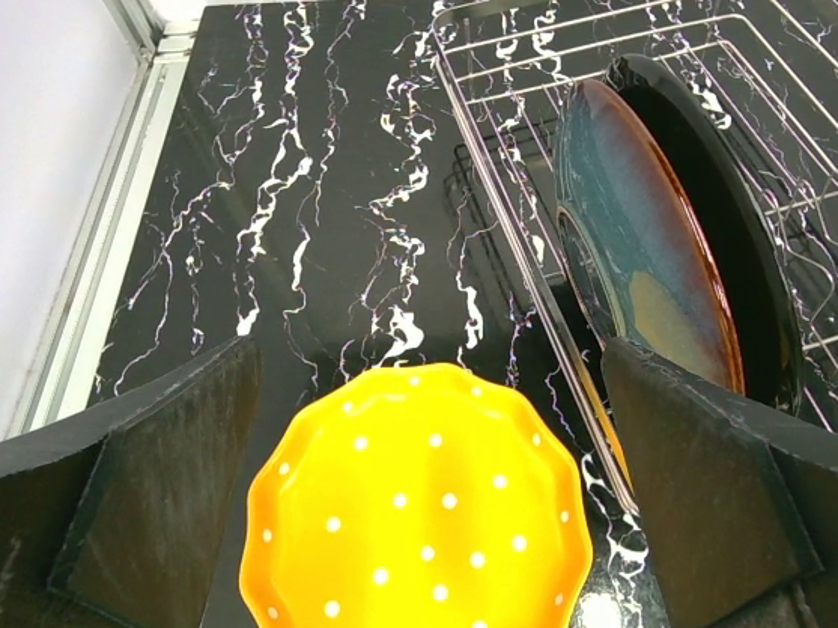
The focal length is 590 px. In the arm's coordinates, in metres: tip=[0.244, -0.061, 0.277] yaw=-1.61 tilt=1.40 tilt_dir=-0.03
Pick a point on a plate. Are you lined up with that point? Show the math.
Plate: at (422, 515)
Going straight down, the gripper lands at: (456, 510)
Gap right in the picture ≈ -0.020 m
Gap up in the picture ≈ -0.003 m
Picture right, in the arm's axes = (cos(yaw), sin(yaw)) = (cos(-1.61), sin(-1.61)) = (-0.039, -0.999)
Picture up, in the arm's axes = (-sin(yaw), cos(yaw)) = (0.999, -0.039)
Move = gap right · picture right + gap up · picture up = -0.020 · (-0.039, -0.999) + (-0.003) · (0.999, -0.039) = (-0.002, 0.020) m
Goal = tip + move = (0.244, -0.061) + (-0.002, 0.020) = (0.242, -0.041) m
Distance to move = √((-0.002)² + 0.020²) = 0.02010 m
Lined up (within 0.02 m)? 0.02010 ≥ 0.02, so no
